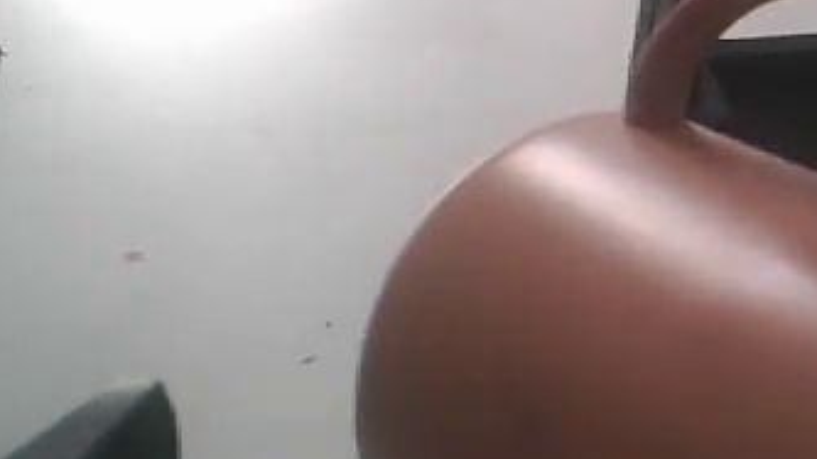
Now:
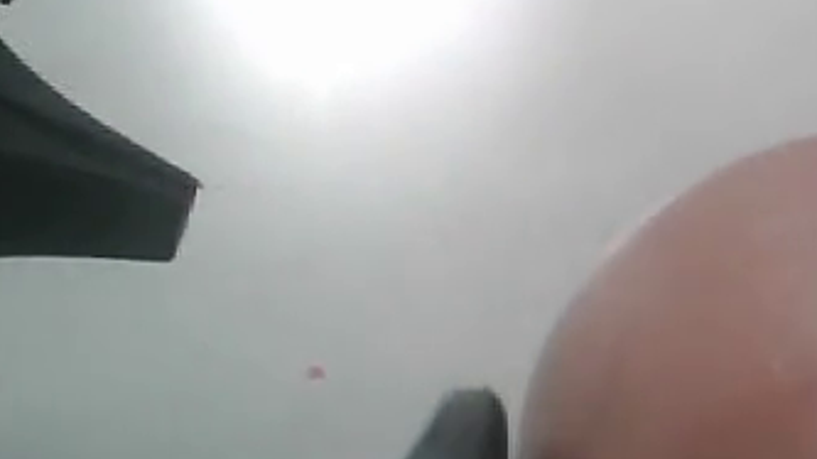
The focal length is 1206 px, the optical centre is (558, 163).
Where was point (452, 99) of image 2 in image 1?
[267, 4]
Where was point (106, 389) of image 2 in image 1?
out of view
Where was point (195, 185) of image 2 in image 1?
out of view
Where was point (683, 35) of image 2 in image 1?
out of view
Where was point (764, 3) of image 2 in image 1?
out of view
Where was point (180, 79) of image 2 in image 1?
out of view
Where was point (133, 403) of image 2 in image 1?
out of view
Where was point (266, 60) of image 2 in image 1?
out of view
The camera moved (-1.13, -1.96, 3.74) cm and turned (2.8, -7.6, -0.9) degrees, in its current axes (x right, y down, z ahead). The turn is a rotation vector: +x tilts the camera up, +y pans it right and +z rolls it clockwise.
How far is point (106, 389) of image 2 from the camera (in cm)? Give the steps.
In image 1: out of view, so can't triangulate
Depth ≈ 43.4 cm
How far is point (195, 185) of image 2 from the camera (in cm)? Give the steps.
In image 1: out of view, so can't triangulate
Depth ≈ 30.7 cm
